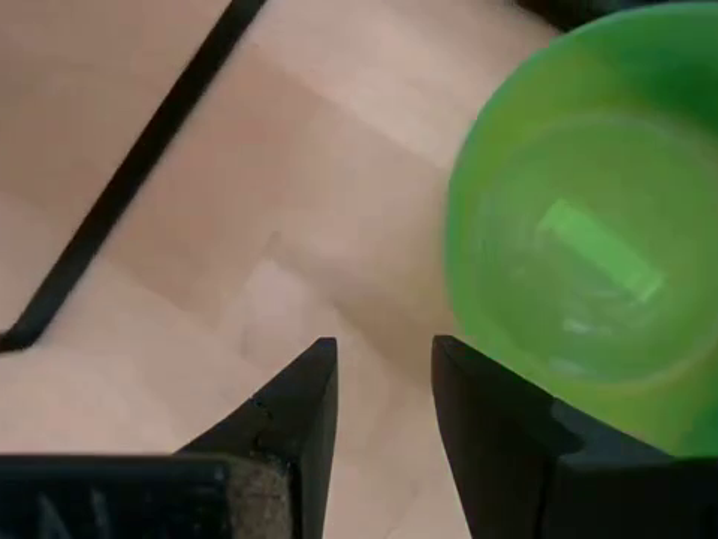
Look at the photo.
The distance from the surface at x=439, y=464 to the surface at x=14, y=101 is 21 cm.
Relative to the camera, the surface at x=14, y=101 sits at a depth of 18 cm.
The picture puts the surface at x=439, y=464 at a depth of 17 cm.
The picture puts the surface at x=118, y=282 at a depth of 18 cm.
The camera sees the surface at x=524, y=213 at a depth of 17 cm.
The camera sees the surface at x=17, y=147 at a depth of 18 cm.
The camera sees the surface at x=205, y=163 at a depth of 18 cm.
